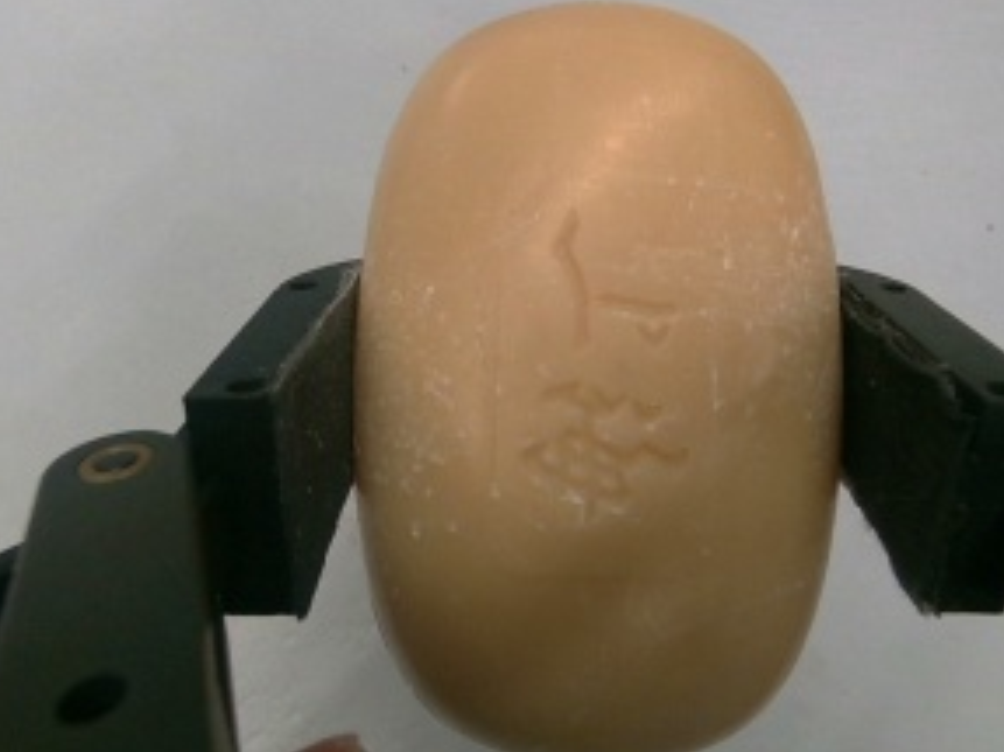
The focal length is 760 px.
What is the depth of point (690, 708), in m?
0.085
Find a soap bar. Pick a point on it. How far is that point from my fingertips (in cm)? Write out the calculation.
Where the fingertips would meet: at (576, 303), depth ≈ 10.8 cm
Soap bar: at (599, 341), depth ≈ 8.0 cm
Ahead = object depth − fingertip depth = 8.0 − 10.8 = -2.8 cm
Right of the fingertips ≈ 0.1 cm
Down from the fingertips ≈ 0.5 cm
Distance = √(ahead² + right² + down²) = √((-2.8)² + 0.1² + 0.5²) = 2.8 cm
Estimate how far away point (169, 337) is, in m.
0.169
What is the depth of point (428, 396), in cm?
8.3
